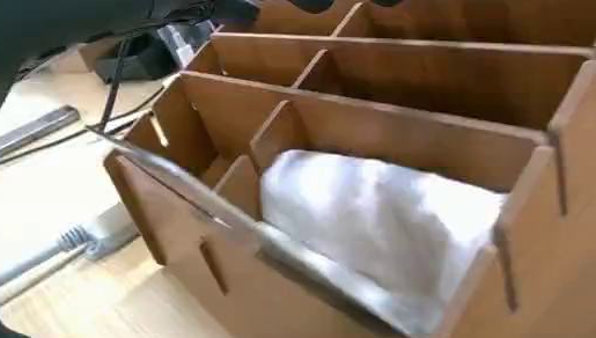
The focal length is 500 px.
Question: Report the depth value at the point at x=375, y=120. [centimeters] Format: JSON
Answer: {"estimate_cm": 14.3}

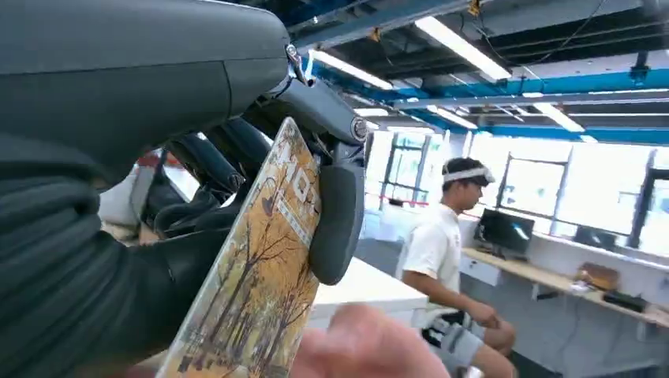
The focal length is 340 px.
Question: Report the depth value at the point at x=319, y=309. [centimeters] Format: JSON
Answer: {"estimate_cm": 35.6}

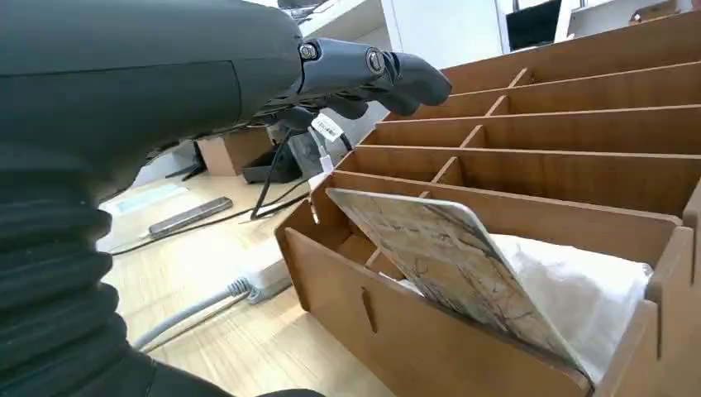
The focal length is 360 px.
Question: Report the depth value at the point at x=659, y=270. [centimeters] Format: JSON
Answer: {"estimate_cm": 8.8}

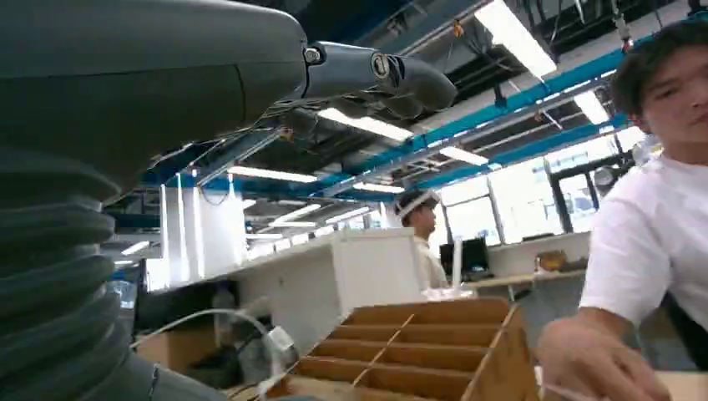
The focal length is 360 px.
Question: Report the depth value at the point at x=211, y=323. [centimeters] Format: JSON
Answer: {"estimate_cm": 105.0}

